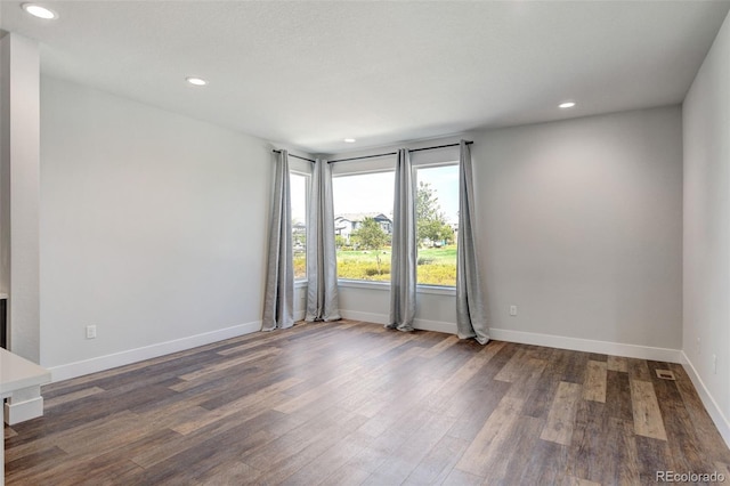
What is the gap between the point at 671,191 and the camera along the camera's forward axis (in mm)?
3953

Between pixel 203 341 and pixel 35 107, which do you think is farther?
pixel 203 341

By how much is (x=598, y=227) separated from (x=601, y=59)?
77.0 inches

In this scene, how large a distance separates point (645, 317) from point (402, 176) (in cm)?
322

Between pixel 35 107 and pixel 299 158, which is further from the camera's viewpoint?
pixel 299 158

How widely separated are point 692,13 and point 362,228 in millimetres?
4440

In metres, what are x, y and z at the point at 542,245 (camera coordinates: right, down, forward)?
(2.07, 0.03, 4.59)

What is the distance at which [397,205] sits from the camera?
5430 mm

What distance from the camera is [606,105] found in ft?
12.9

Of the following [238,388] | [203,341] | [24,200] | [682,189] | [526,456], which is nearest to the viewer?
[526,456]

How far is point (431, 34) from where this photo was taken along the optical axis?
2605 millimetres

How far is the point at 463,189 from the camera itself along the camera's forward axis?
4949 millimetres

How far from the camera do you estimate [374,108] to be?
4.09m

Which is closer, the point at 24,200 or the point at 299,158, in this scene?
the point at 24,200

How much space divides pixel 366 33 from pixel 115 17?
61.7 inches

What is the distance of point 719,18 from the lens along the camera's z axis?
7.87 feet

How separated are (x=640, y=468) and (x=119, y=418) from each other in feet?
10.7

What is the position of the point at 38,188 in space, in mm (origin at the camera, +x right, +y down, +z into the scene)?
(-2339, -388, 2811)

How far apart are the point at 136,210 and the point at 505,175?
4135 millimetres

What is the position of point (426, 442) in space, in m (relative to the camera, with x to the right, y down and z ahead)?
(0.38, 1.23, 2.43)

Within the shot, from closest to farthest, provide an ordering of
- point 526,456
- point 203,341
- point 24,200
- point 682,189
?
point 526,456
point 24,200
point 682,189
point 203,341

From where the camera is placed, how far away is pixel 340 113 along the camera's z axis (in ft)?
13.9

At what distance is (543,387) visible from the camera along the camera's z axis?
3.31 m
